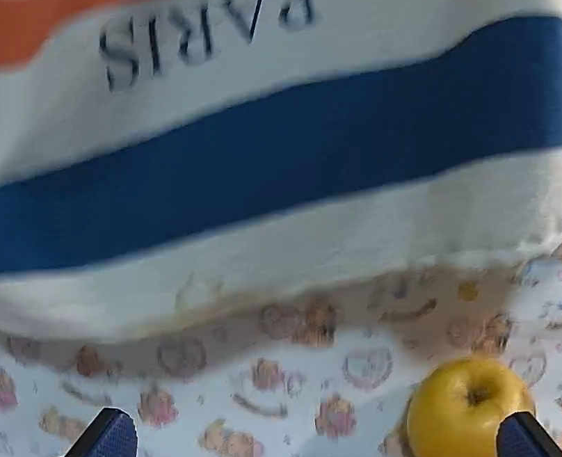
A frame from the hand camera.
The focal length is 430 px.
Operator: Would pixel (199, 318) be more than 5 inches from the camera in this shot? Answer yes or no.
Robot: Yes.
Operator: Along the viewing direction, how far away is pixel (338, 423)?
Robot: 11.2 inches.
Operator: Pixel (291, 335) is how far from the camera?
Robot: 11.2 inches.
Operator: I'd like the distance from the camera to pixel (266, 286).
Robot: 8.7 inches.
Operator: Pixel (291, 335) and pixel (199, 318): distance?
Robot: 3.4 inches.
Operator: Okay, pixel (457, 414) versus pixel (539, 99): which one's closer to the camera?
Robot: Pixel (539, 99).
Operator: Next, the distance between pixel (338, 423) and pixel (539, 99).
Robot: 9.8 inches.
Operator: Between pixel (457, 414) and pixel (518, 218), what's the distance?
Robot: 5.0 inches.
